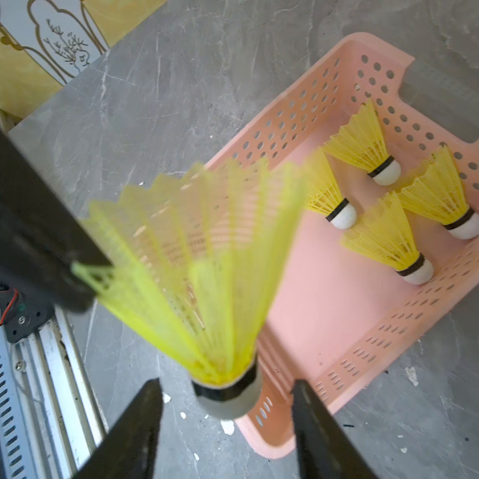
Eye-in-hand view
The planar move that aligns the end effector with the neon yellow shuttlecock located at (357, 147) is 14 cm right and 5 cm up.
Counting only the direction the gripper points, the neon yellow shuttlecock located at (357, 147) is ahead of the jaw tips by 22 cm.
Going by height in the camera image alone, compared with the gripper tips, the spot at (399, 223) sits higher.
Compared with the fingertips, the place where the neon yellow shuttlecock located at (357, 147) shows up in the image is higher.
